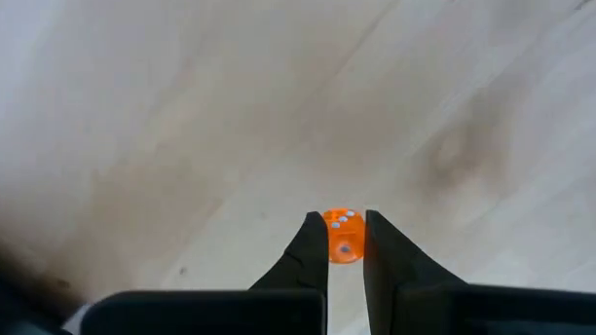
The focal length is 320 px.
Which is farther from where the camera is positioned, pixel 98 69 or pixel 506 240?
pixel 506 240

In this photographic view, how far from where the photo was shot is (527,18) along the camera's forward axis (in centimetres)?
13.4

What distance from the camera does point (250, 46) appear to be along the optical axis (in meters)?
0.138

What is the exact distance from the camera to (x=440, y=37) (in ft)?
0.449

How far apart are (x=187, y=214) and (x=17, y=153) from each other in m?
0.086

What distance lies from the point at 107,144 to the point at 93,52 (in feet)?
0.140

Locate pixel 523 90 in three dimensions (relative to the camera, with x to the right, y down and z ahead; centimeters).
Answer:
(10.6, -3.6, 14.6)

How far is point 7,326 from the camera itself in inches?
6.52

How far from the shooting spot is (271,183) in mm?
164

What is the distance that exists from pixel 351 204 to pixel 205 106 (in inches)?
3.50

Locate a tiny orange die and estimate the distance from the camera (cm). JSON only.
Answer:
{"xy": [345, 234], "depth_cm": 9.3}

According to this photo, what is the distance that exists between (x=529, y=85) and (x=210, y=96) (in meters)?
0.148

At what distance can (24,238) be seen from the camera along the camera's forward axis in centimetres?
17.5

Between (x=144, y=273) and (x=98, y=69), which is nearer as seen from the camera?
(x=98, y=69)

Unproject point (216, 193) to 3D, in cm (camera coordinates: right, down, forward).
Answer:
(-4.2, 1.4, 16.6)

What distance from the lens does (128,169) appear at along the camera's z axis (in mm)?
160

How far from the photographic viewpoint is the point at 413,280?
61mm

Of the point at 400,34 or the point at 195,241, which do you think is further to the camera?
the point at 195,241
